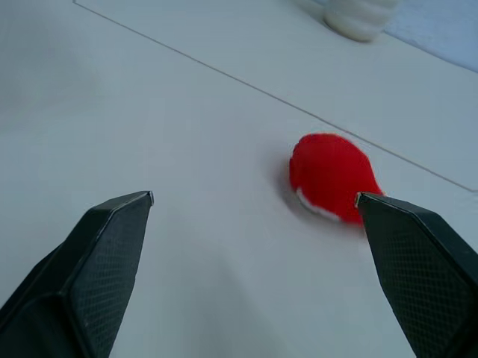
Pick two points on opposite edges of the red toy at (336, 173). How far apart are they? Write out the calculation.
Physical size ≈ 5.5 cm
Edge pixels: (311, 211), (355, 145)
Size in the image = √((355 − 311)² + (211 − 145)²) = 79 px
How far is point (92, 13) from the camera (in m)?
0.314
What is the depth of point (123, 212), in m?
0.077
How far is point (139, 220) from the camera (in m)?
0.090
